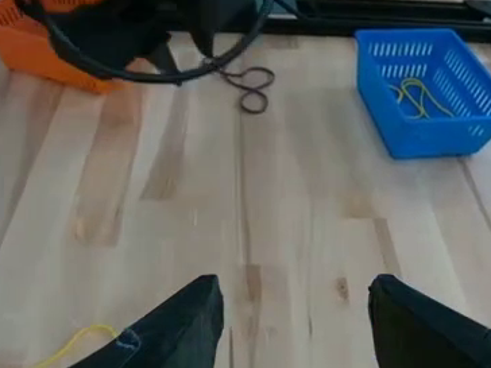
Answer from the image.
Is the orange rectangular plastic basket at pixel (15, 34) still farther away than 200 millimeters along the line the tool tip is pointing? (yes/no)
Yes.

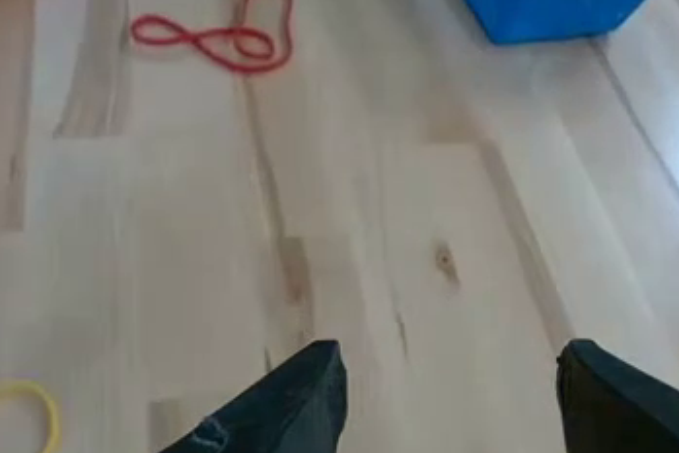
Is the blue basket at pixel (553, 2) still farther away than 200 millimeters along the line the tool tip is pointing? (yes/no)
Yes.

